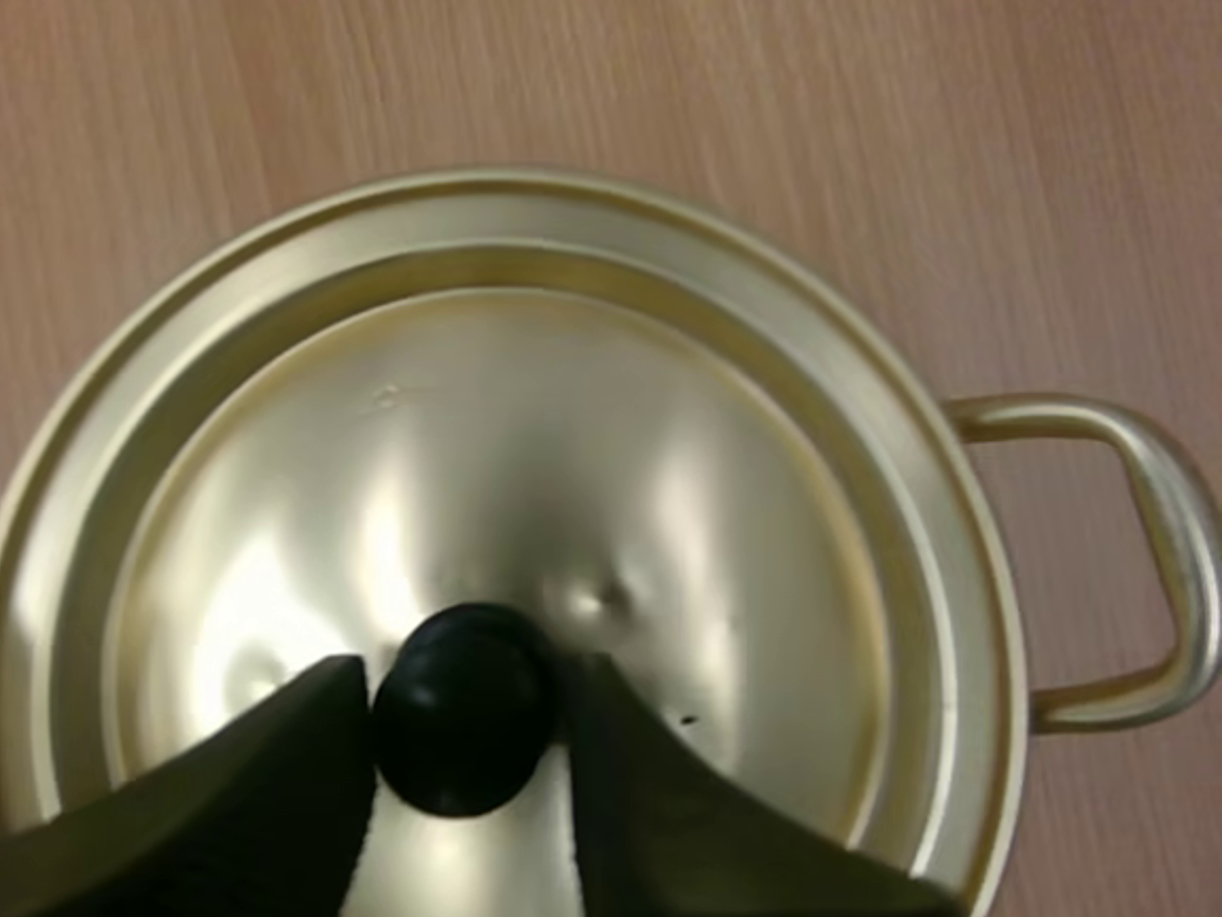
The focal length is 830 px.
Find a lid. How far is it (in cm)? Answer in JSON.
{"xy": [550, 395], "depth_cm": 14.7}
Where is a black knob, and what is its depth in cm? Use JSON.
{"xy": [431, 724], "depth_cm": 11.0}
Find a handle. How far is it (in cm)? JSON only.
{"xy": [1176, 508], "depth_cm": 11.7}
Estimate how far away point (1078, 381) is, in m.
0.21
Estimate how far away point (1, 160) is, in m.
0.22
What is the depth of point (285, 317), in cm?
14.6
